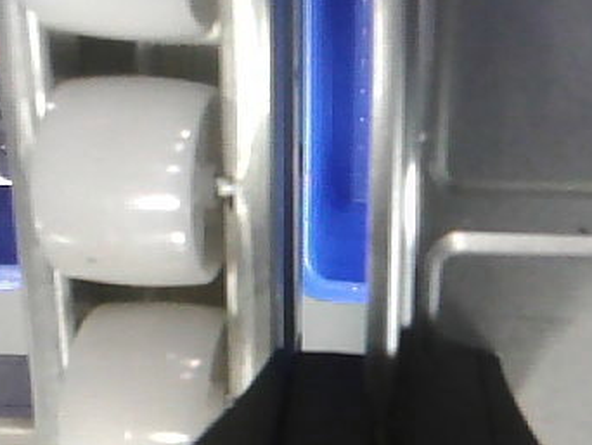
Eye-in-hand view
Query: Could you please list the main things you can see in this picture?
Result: I can see white rollers in a metal frame, a blue plastic container, a grey metallic panel with raised edges, and dark gripper fingers.
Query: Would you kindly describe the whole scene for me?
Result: This is a close-up view with a column of white rollers held in a metal frame on the left and a grey metallic surface with raised edges on the right. Part of a bright blue plastic container shows through the gap between them. Dark gripper fingers reach in from the bottom edge.
Query: For the log: distance between the surface at (438, 357) and the surface at (580, 146)?
Result: The direct distance between the surface at (438, 357) and the surface at (580, 146) works out to 3.5 centimeters.
Query: Which is closer to where the photo was taken from, the surface at (464, 68) or the surface at (291, 96)?
Result: Between the surface at (464, 68) and the surface at (291, 96), the one closer to the camera is the surface at (464, 68).
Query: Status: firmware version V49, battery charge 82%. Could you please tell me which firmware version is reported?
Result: Firmware version V49.
Query: Work out how far the surface at (87, 37) is from the tray at (130, 184).
Result: The 3D distance between the surface at (87, 37) and the tray at (130, 184) comes to 2.7 centimeters.
